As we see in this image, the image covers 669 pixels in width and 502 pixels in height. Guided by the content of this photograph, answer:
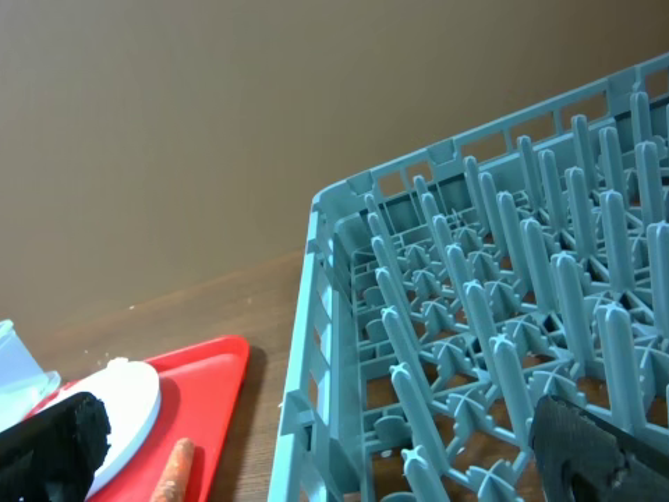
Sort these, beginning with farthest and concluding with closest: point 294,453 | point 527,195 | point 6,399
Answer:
point 6,399
point 527,195
point 294,453

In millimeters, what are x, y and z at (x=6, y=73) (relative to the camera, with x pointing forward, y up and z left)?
(568, 232, 429)

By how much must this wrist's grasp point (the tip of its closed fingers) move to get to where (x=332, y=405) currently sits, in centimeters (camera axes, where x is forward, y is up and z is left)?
(18.2, -5.9, -0.2)

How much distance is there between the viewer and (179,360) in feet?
1.637

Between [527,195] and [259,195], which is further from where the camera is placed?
[259,195]

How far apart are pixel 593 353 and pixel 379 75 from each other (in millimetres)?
389

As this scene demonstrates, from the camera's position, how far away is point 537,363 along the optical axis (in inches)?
12.38

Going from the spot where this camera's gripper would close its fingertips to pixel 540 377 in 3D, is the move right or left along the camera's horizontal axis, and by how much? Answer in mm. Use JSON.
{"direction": "right", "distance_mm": 127}

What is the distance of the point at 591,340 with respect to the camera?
0.949ft

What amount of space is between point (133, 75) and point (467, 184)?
16.96 inches

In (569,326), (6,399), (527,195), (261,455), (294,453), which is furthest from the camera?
(6,399)

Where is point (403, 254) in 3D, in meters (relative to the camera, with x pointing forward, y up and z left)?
(0.494, -0.004, -0.074)

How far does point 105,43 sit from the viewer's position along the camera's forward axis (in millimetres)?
545

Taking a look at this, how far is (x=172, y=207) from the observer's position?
643mm

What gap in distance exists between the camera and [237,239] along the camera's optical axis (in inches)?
25.99

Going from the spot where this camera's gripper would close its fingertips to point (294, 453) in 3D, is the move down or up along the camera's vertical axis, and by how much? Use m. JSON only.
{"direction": "down", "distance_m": 0.058}

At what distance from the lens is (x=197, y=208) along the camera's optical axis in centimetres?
64.2

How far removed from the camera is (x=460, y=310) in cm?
39.6

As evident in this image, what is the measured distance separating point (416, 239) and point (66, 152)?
19.43 inches

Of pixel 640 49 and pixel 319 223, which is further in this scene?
pixel 640 49

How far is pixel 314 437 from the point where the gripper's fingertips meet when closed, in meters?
0.157

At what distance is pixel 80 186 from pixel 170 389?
1.161 feet

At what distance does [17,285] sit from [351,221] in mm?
594

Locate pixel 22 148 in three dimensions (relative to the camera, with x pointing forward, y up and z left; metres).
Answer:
(0.616, 0.145, 0.439)

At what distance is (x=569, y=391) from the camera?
0.866 feet

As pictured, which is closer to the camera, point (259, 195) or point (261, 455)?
point (261, 455)

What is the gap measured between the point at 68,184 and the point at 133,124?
0.476 feet
